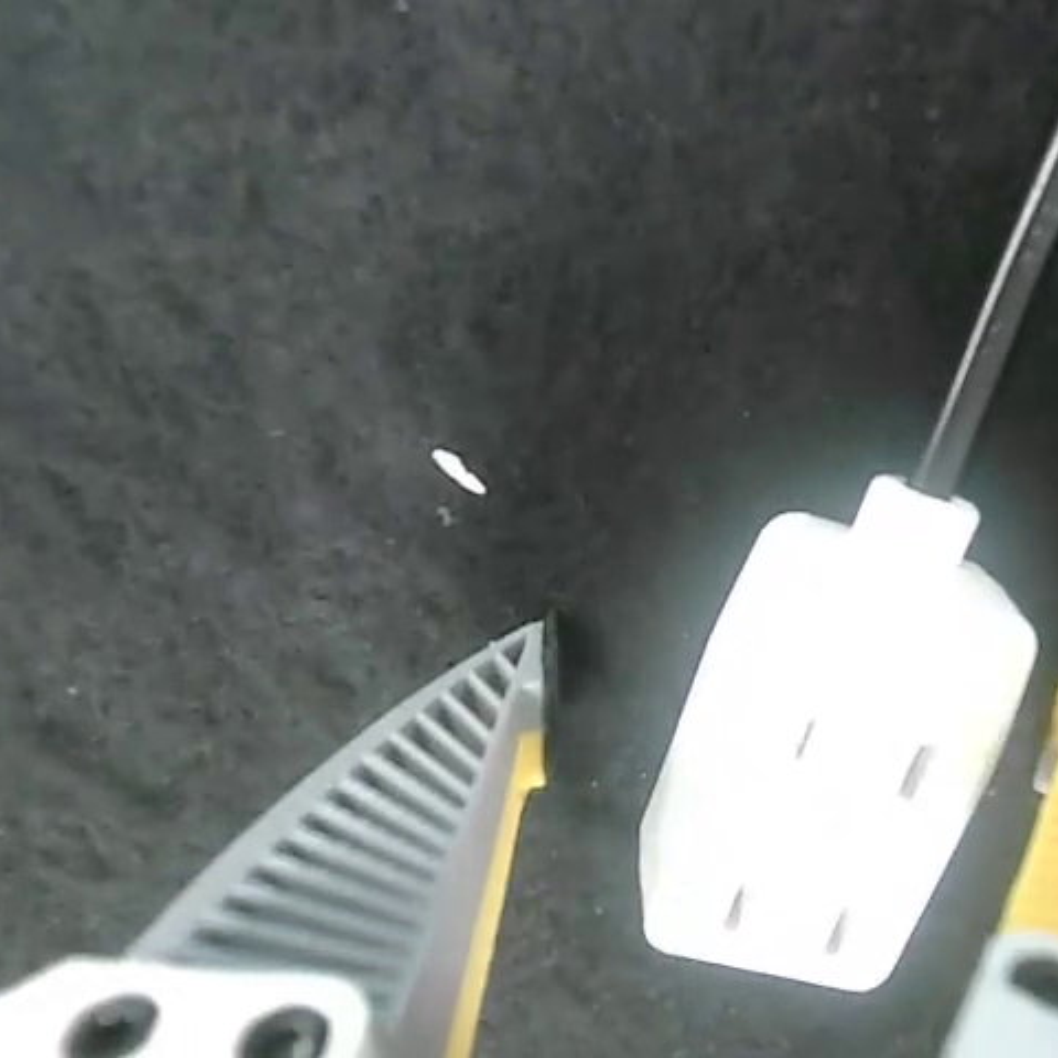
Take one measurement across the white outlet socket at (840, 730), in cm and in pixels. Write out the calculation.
True span: about 5.3 cm
Edge pixels: (752, 971), (928, 496)
Span in the image = sqrt((928 - 752)^2 + (971 - 496)^2) = 507 px
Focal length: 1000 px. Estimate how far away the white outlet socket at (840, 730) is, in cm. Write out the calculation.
Depth = focal length * true span / span in the image = 1000 * 5.3 / 507 = 10.5 cm
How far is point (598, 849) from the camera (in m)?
0.125
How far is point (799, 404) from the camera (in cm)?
10.3
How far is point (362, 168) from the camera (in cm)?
9.5
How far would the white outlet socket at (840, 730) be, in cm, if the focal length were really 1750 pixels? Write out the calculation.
Depth = focal length * true span / span in the image = 1750 * 5.3 / 507 = 18.3 cm
